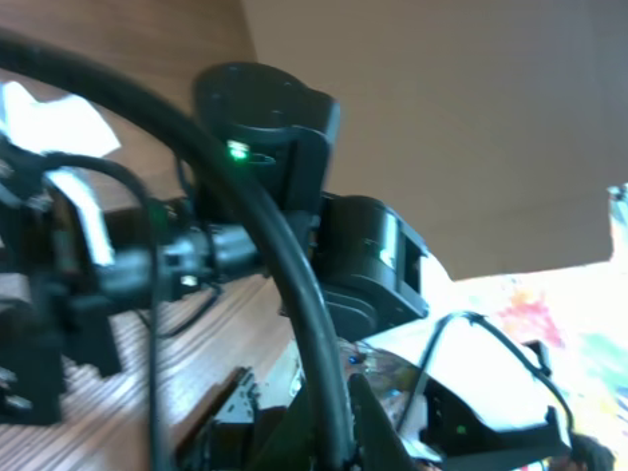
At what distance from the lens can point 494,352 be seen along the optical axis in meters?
0.30

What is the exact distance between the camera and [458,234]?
928 millimetres

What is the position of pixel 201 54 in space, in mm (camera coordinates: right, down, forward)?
(-191, -311, 757)

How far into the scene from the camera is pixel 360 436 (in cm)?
6.5

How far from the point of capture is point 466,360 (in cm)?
29.6

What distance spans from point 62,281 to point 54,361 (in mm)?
32

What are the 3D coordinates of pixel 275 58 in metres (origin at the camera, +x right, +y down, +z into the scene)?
(-0.080, -0.375, 0.925)

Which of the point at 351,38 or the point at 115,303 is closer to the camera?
the point at 115,303

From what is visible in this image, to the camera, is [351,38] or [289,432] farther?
[351,38]

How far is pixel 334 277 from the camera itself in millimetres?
233

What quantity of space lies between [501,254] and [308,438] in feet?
3.10

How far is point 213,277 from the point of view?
24.0cm

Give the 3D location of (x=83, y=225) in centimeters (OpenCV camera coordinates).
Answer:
(-10.1, -0.4, 19.7)

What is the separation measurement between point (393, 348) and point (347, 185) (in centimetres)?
71.6

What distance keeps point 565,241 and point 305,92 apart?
853mm

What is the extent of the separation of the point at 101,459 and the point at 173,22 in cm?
61.9

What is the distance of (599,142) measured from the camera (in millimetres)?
791

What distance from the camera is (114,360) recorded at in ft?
0.68

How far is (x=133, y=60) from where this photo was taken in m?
0.61

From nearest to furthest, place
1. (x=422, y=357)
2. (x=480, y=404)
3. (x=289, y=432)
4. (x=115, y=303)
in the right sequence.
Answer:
1. (x=289, y=432)
2. (x=115, y=303)
3. (x=422, y=357)
4. (x=480, y=404)

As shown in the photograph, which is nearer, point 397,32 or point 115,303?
point 115,303

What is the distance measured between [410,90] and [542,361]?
64.7 cm

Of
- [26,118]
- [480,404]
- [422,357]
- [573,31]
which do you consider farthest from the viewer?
[573,31]
